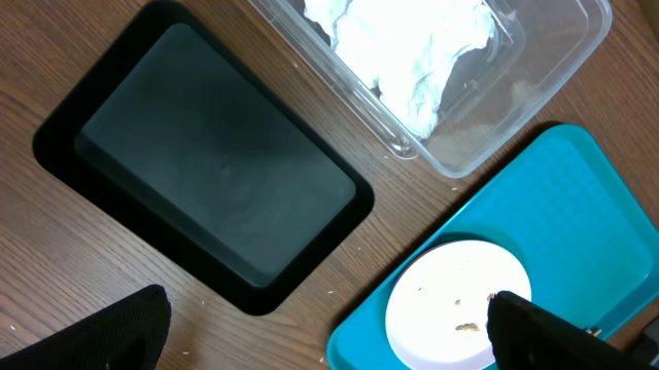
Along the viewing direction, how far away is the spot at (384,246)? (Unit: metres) 0.39 m or so.
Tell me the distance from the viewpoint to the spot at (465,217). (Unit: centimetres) 40 cm, roughly.
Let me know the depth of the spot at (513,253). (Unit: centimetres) Estimated at 42 cm.
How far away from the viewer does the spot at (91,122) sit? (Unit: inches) The depth is 12 in.
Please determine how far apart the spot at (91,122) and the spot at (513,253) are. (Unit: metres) About 0.49 m, straight-line.
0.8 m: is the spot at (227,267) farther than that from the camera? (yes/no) No.
